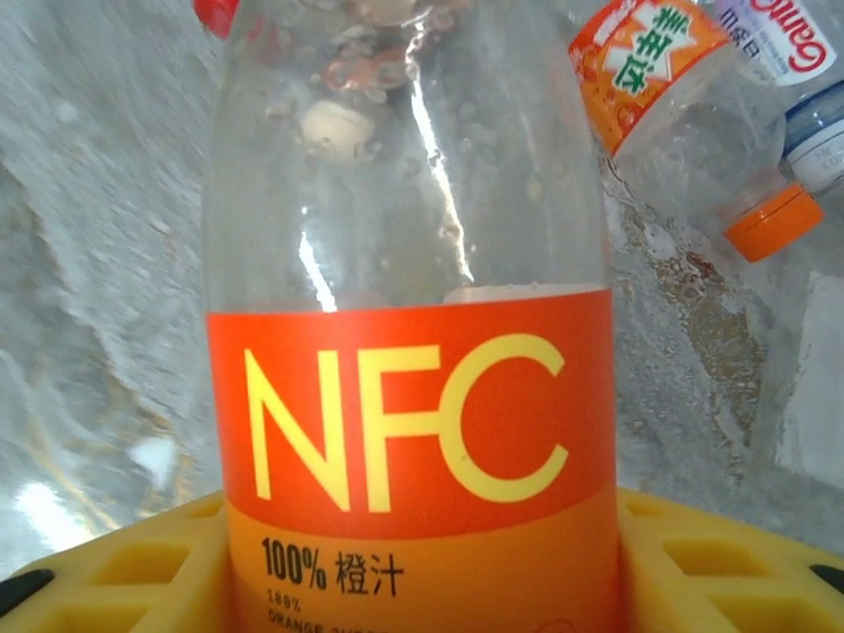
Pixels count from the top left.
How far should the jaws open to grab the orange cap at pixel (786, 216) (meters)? My estimate is 0.017 m.
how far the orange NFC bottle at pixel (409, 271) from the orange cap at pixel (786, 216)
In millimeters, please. Looks like 192 mm.
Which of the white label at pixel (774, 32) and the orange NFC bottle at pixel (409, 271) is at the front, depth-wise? Pretty sure it's the orange NFC bottle.
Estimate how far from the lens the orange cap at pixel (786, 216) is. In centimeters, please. 18.7 cm or so.
